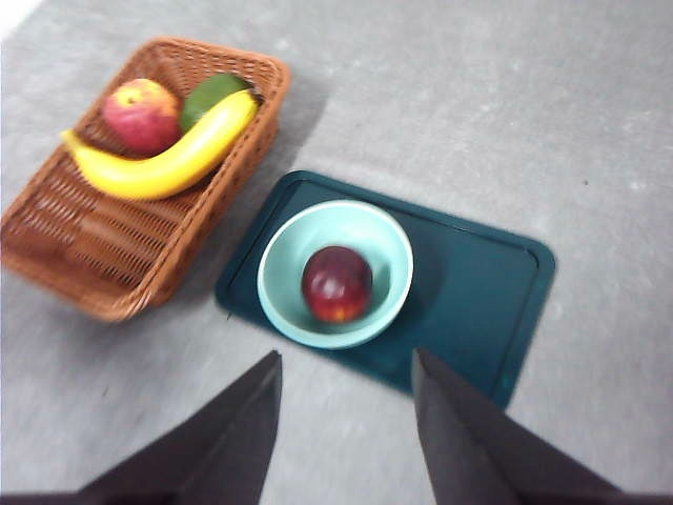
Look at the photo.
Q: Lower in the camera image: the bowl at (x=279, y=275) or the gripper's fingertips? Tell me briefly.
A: In the camera image, the gripper's fingertips appear lower than the bowl at (x=279, y=275).
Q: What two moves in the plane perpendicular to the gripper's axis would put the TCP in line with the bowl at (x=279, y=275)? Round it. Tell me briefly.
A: Move 5 cm left and 9 cm down.
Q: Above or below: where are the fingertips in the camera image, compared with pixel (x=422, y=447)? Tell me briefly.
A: The fingertips appear above pixel (x=422, y=447) in the camera image.
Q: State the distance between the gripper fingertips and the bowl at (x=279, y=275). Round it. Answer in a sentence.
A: The distance from the fingertips to the bowl at (x=279, y=275) is 27 cm.
